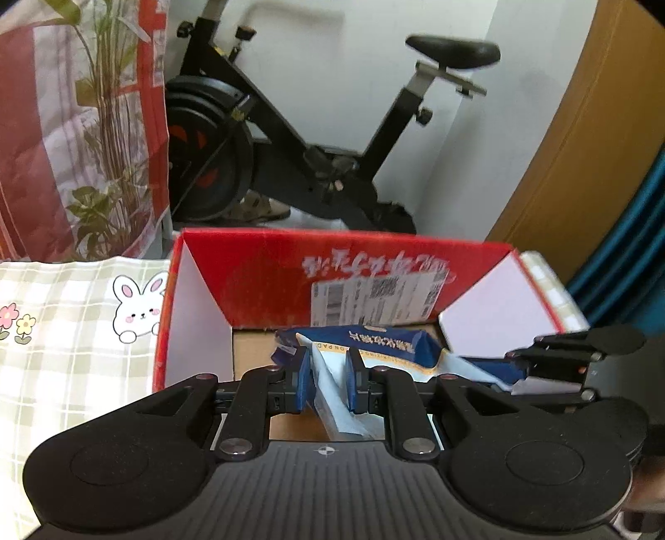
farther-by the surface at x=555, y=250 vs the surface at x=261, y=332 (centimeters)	32.2
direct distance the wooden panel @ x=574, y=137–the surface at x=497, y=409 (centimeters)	64.0
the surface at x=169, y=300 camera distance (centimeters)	16.1
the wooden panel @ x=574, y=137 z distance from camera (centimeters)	41.4
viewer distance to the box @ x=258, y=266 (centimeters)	23.1
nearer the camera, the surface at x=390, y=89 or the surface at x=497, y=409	surface at x=497, y=409
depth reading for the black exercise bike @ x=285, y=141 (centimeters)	82.1
